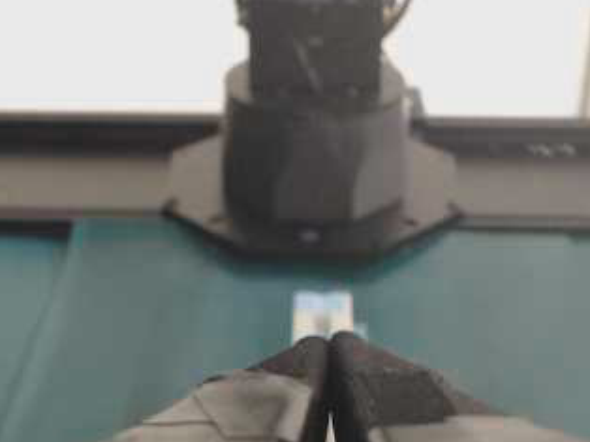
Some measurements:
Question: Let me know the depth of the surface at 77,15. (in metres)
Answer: 1.414

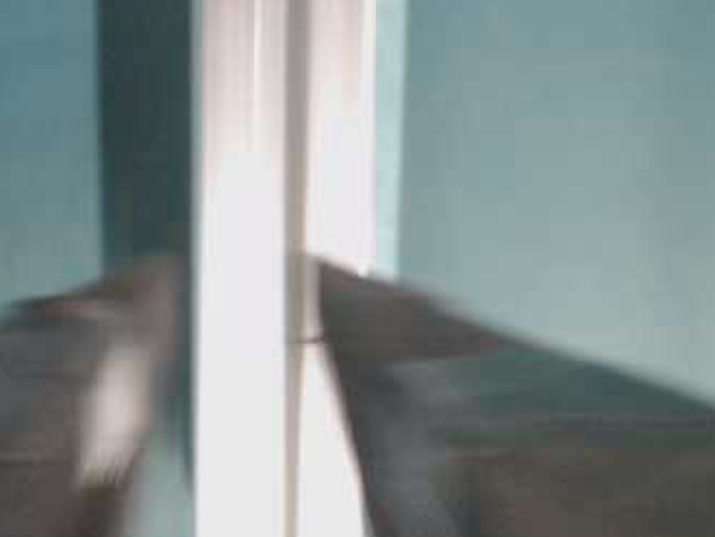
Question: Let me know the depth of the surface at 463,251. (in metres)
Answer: 0.292

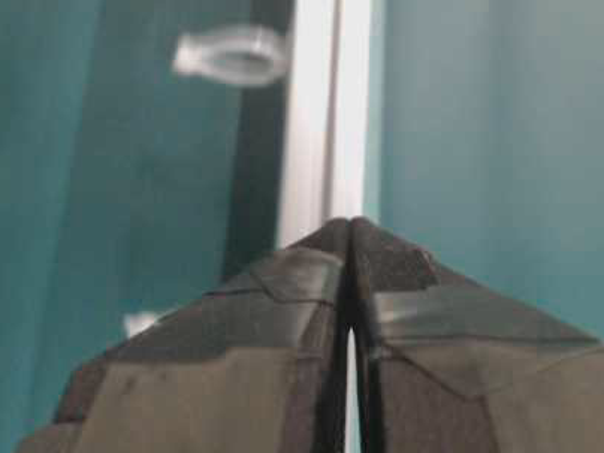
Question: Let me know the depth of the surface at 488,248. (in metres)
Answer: 0.404

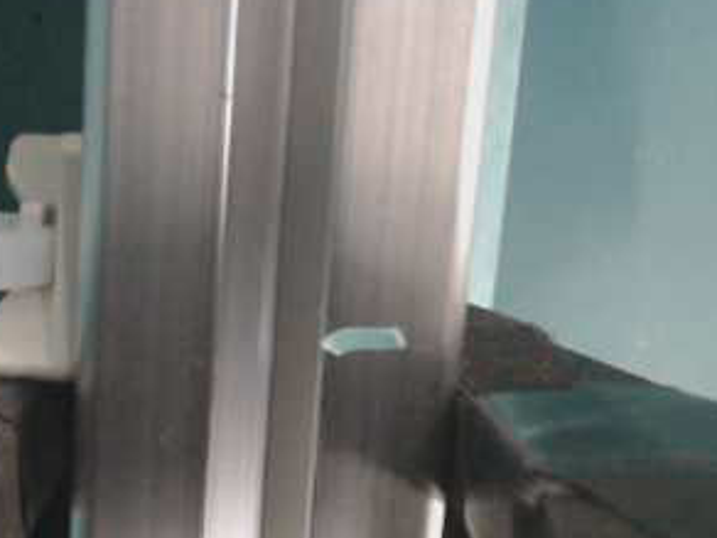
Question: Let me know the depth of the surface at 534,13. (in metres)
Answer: 0.174

